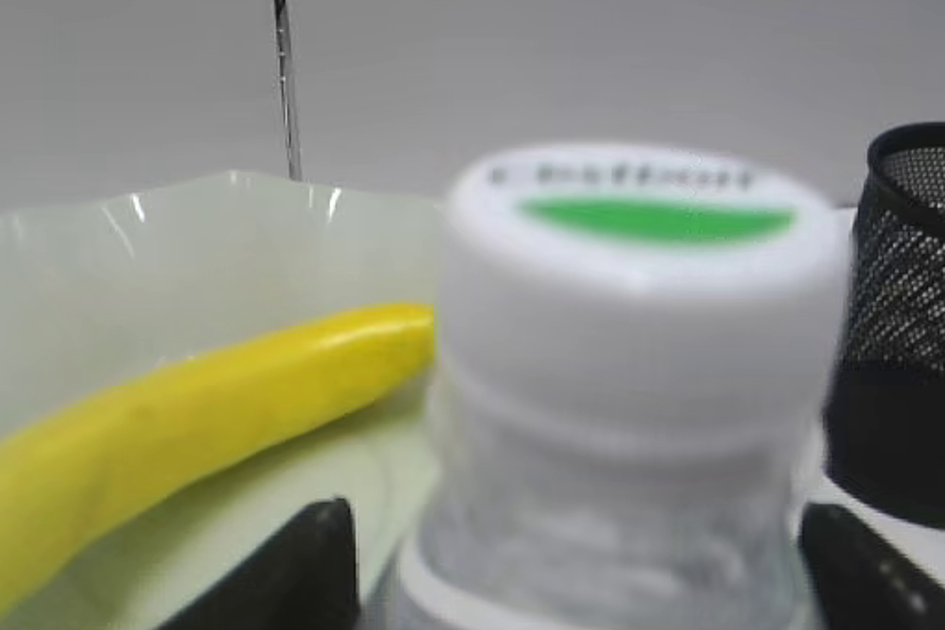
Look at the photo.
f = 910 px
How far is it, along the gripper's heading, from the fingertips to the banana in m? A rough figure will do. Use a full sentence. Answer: The fingertips would come level with the banana after a forward move of 0.08 m.
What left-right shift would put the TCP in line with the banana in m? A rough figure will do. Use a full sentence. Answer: Compared with the fingertips, the banana sits off to the side by 0.12 m to the left.
